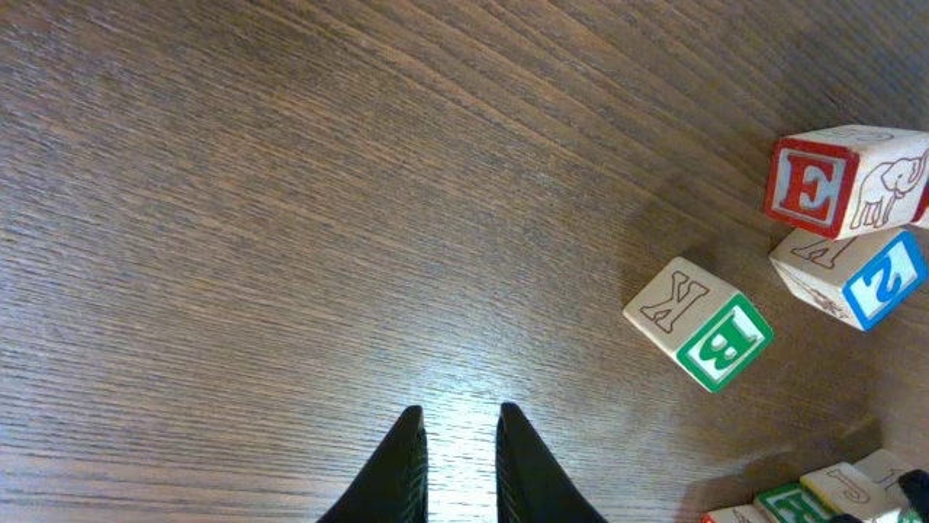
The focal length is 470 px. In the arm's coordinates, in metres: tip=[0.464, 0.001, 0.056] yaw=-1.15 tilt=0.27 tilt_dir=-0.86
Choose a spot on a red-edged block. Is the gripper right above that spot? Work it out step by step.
Red-edged block: pixel (849, 169)
Where the gripper would land: (411, 296)
Error right in the picture ~ 0.130 m
Error up in the picture ~ 0.041 m
Picture right, in the arm's axes = (cos(yaw), sin(yaw)) = (cos(-1.15), sin(-1.15)) = (0.408, -0.913)
Picture up, in the arm's axes = (-sin(yaw), cos(yaw)) = (0.913, 0.408)
Move = error right * picture right + error up * picture up = 0.130 * (0.408, -0.913) + 0.041 * (0.913, 0.408) = (0.090, -0.102) m
Goal = tip + move = (0.464, 0.001) + (0.090, -0.102) = (0.554, -0.101) m
Length of the move = sqrt(0.090**2 + (-0.102)**2) = 0.136 m
Lined up (within 0.02 m)? 0.136 >= 0.02, so no
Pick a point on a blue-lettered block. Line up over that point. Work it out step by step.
Blue-lettered block: pixel (857, 275)
Where the gripper would land: (411, 296)
Error right in the picture ~ 0.148 m
Error up in the picture ~ 0.005 m
Picture right, in the arm's axes = (cos(yaw), sin(yaw)) = (cos(-1.15), sin(-1.15)) = (0.408, -0.913)
Picture up, in the arm's axes = (-sin(yaw), cos(yaw)) = (0.913, 0.408)
Move = error right * picture right + error up * picture up = 0.148 * (0.408, -0.913) + 0.005 * (0.913, 0.408) = (0.065, -0.133) m
Goal = tip + move = (0.464, 0.001) + (0.065, -0.133) = (0.529, -0.132) m
Length of the move = sqrt(0.065**2 + (-0.133)**2) = 0.148 m
Already lined up (within 0.02 m)? 0.148 >= 0.02, so no
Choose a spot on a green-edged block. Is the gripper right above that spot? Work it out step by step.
Green-edged block: pixel (788, 501)
Where the gripper would land: (411, 296)
Error right in the picture ~ 0.198 m
Error up in the picture ~ -0.145 m
Picture right, in the arm's axes = (cos(yaw), sin(yaw)) = (cos(-1.15), sin(-1.15)) = (0.408, -0.913)
Picture up, in the arm's axes = (-sin(yaw), cos(yaw)) = (0.913, 0.408)
Move = error right * picture right + error up * picture up = 0.198 * (0.408, -0.913) + (-0.145) * (0.913, 0.408) = (-0.052, -0.240) m
Goal = tip + move = (0.464, 0.001) + (-0.052, -0.240) = (0.412, -0.239) m
Length of the move = sqrt((-0.052)**2 + (-0.240)**2) = 0.246 m
Lined up (within 0.02 m)? 0.246 >= 0.02, so no
